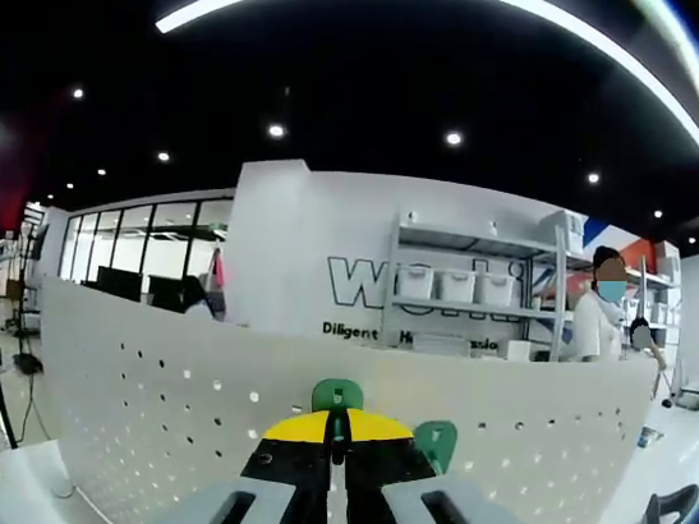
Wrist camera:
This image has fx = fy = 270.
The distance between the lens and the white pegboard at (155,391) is 5.5 in.
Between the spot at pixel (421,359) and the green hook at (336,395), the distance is 1.8 in.
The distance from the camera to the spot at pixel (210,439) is 5.1 in.
